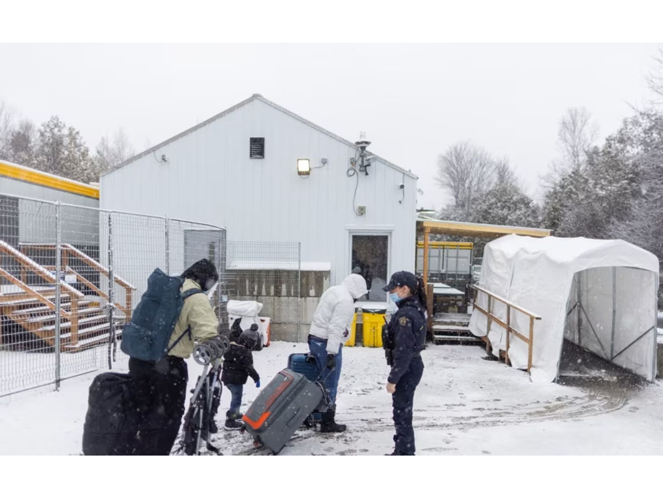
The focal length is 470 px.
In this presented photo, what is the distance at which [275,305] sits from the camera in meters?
9.45

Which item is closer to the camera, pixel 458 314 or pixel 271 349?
pixel 271 349

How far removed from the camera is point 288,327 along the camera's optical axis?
9.45 meters

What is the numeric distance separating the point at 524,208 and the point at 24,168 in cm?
2462

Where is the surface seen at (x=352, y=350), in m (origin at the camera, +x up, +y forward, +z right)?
(-1.94, 8.88, 0.40)

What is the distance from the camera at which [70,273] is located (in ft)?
28.0

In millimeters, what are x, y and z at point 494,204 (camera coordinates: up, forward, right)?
(2645, 27781, 9713)

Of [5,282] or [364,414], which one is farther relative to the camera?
[5,282]

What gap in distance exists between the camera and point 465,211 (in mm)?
36281

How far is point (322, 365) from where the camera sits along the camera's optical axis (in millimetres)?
4844

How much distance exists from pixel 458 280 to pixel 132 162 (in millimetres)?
11257

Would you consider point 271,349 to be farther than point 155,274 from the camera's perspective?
Yes

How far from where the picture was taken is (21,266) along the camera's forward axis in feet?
24.0

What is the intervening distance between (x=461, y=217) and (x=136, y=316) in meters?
33.8

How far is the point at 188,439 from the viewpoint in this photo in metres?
3.67

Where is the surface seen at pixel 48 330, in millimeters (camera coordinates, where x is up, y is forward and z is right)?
(-1271, 7227, -4385)

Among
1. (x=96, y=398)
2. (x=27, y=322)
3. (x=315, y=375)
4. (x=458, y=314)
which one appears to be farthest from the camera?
(x=458, y=314)

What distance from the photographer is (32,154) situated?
26.9 m

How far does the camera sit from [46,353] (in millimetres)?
6207

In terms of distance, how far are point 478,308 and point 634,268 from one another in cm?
321

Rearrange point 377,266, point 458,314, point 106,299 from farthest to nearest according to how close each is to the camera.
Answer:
point 458,314
point 377,266
point 106,299

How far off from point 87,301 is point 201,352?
18.2 feet

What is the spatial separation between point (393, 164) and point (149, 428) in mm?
7556
